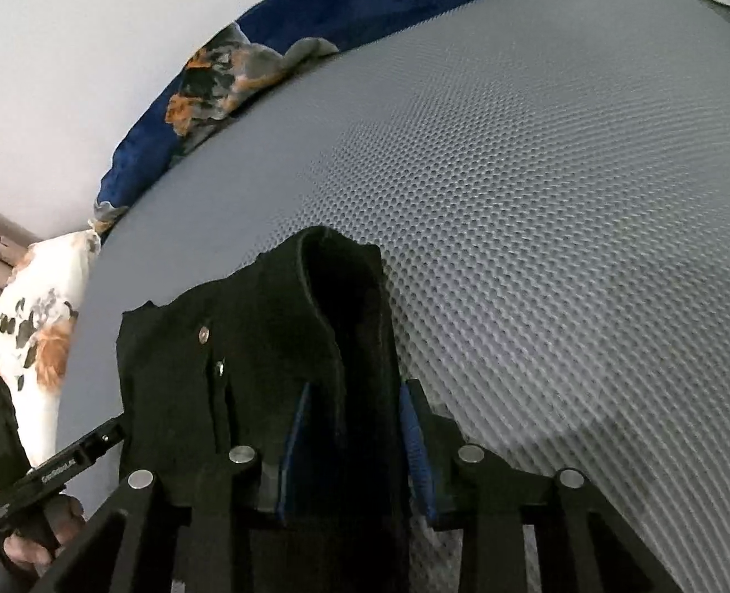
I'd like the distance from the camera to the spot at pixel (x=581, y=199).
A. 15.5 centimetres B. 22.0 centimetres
A.

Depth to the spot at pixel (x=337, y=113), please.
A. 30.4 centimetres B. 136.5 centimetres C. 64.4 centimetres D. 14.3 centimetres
A.

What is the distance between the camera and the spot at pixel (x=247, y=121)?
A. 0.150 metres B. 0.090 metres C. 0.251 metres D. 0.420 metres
D.

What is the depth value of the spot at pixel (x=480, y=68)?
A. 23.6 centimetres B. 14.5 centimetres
A.

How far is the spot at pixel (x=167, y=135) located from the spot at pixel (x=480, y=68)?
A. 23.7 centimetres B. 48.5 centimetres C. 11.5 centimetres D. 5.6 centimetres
B.

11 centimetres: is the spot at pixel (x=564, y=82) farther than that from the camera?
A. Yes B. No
A.

